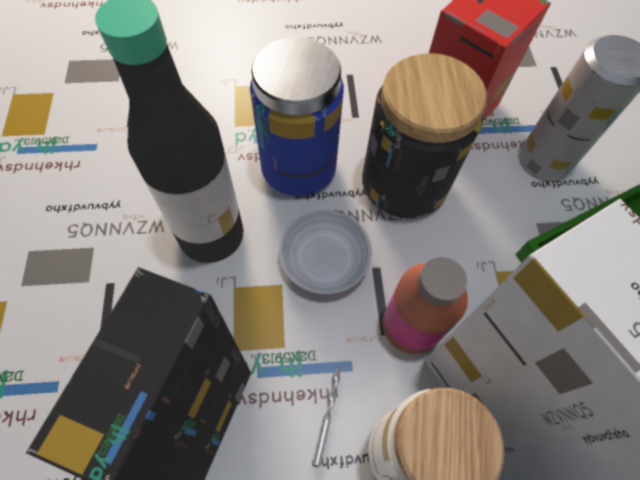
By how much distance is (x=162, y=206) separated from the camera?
348 mm

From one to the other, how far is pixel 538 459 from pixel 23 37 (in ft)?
2.11

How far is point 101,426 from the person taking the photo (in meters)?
0.19

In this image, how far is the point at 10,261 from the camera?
423mm

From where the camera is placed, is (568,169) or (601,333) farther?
(568,169)

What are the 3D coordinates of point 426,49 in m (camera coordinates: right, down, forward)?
(0.122, -0.219, 0.552)

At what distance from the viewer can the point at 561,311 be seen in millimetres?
208

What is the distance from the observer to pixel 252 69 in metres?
0.36

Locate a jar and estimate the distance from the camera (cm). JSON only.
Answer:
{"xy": [297, 114], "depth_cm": 35.6}

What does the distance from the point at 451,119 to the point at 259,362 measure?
0.24 m

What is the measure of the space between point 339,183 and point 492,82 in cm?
16.3

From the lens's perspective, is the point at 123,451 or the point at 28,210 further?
the point at 28,210

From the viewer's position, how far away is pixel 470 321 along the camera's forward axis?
28.8cm

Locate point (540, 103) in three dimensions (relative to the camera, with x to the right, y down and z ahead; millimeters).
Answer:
(238, -148, 520)

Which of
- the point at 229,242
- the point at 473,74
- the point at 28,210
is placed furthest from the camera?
the point at 28,210

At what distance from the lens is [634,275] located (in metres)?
0.20

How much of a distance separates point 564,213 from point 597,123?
0.311 ft

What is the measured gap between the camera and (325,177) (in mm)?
443
